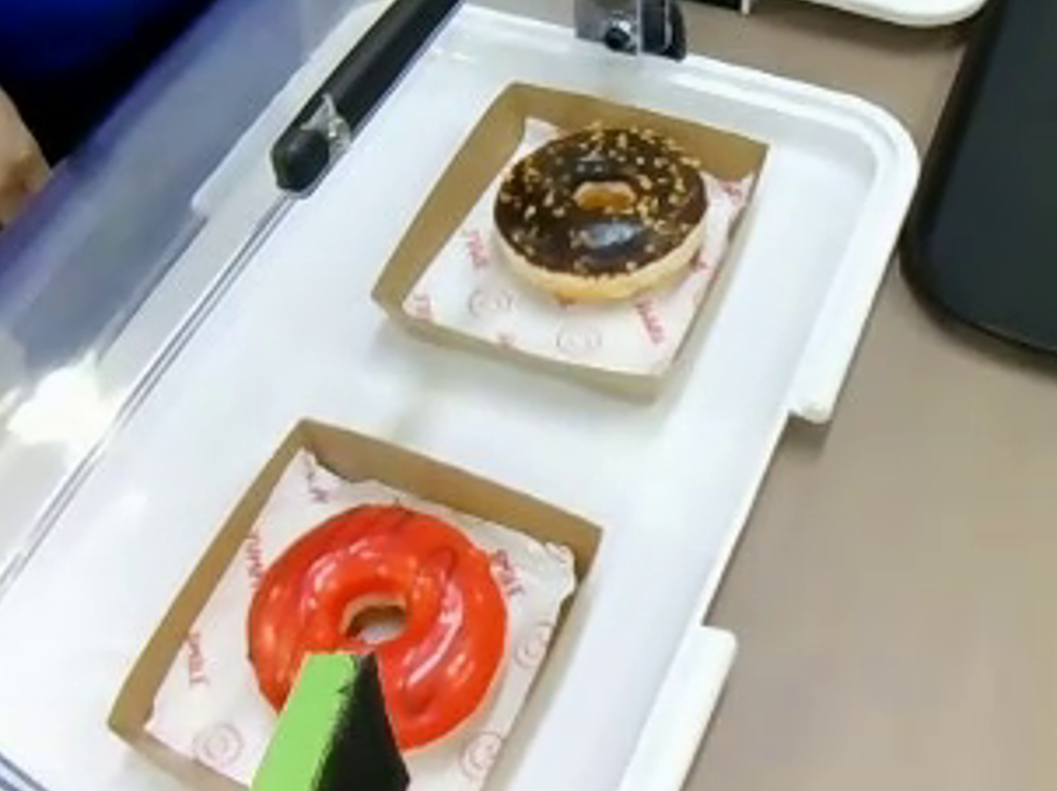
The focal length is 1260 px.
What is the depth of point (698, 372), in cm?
52.4
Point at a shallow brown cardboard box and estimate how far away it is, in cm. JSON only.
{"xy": [726, 155], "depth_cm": 58.0}
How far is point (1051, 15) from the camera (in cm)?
67.8
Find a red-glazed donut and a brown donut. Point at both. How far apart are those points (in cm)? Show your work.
Red-glazed donut: pixel (376, 558), depth ≈ 43.4 cm
Brown donut: pixel (603, 211), depth ≈ 54.7 cm
Gap in the image plane ≈ 15.2 cm
Depth gap = 54.7 - 43.4 = 11.3 cm
Total distance = √(gap in the image plane² + depth gap²) = √(15.2² + 11.3²) = 18.9 cm
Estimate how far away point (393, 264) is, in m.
0.54
